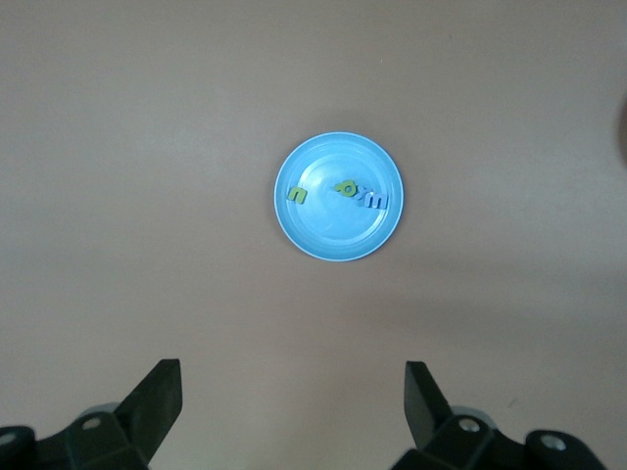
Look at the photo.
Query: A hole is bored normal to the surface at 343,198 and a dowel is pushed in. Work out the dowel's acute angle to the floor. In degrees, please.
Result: 84
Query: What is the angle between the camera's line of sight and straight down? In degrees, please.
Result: 7
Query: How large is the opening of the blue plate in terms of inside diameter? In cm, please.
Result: 19
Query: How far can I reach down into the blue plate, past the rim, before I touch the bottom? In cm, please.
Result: 2
